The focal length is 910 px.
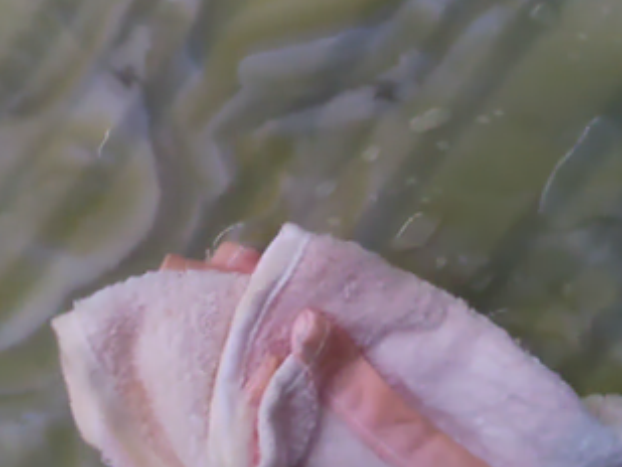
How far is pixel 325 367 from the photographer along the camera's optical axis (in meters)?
0.20

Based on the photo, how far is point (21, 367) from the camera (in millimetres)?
285

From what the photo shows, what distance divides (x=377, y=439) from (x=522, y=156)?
0.13 m

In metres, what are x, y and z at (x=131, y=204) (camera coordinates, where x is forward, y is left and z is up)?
(0.285, 0.057, 0.009)

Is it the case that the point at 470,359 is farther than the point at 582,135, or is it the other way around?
the point at 582,135

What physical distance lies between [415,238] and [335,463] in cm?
10.9

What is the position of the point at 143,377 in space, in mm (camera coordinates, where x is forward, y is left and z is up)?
(198, 37, -32)

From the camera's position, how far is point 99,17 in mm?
280

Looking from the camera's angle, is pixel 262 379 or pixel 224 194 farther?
pixel 224 194

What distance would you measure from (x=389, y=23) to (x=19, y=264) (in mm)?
139

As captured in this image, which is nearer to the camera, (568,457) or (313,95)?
(568,457)

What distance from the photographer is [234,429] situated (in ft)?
0.61

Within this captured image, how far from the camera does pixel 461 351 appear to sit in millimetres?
217

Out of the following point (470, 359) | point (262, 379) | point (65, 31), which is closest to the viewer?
point (262, 379)

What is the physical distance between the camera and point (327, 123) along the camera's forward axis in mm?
288

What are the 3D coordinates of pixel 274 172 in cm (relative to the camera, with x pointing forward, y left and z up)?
(28.8, 1.2, 1.9)

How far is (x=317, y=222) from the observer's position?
0.29 m

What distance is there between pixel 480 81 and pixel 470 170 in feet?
0.09

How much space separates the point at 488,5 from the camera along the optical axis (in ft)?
0.95

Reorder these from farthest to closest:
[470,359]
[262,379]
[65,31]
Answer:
[65,31] > [470,359] > [262,379]

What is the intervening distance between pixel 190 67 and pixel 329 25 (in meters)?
0.04

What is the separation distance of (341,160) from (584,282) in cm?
8.8

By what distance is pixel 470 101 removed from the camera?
0.29m
